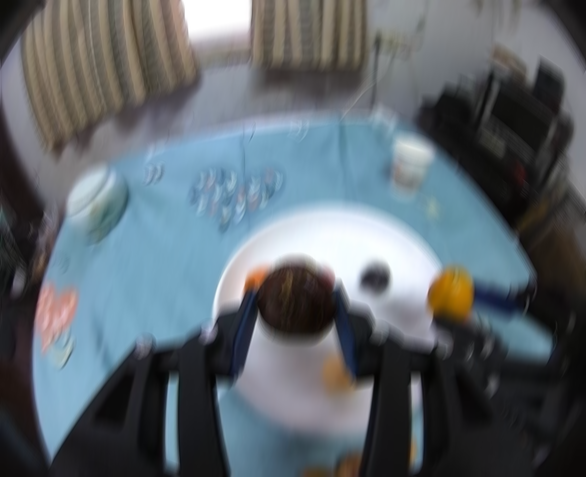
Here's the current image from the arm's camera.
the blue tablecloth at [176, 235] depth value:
29.6 centimeters
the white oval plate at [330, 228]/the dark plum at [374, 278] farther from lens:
the white oval plate
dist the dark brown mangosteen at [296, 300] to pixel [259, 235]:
16.4 centimeters
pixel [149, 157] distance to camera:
42.9 centimeters
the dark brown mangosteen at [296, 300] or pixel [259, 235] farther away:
pixel [259, 235]
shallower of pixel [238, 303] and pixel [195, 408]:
pixel [195, 408]
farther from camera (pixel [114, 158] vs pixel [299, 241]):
pixel [114, 158]
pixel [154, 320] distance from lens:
21.8 centimeters
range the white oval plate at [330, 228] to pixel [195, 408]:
25.5 centimeters
